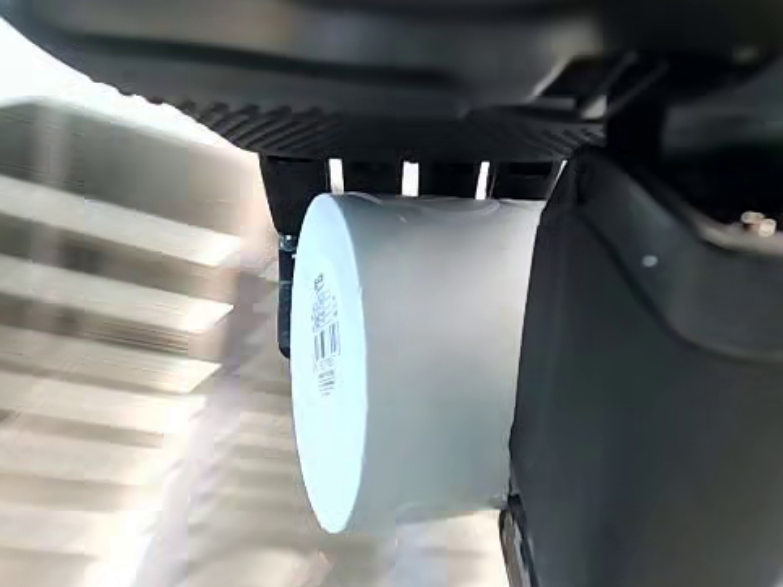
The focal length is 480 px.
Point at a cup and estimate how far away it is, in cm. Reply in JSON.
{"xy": [412, 359], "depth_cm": 7.1}
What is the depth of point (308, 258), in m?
0.10
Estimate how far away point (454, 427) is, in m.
0.07
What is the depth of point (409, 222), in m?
0.08
